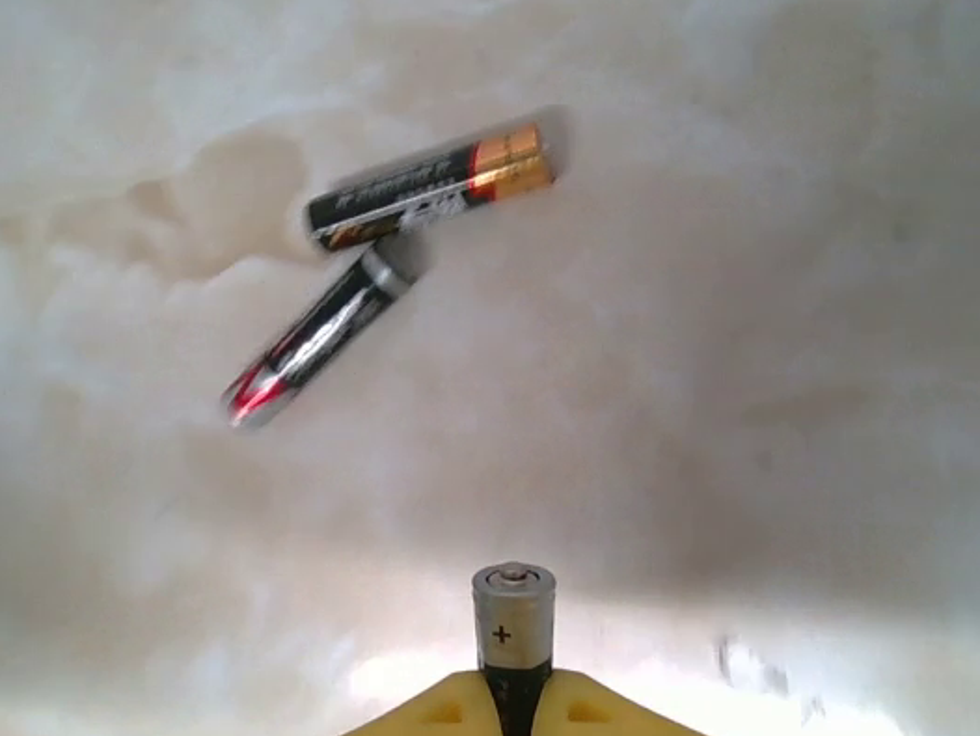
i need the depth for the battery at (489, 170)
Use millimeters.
Close to 118 mm.
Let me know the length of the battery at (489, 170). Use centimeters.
4.3 cm.
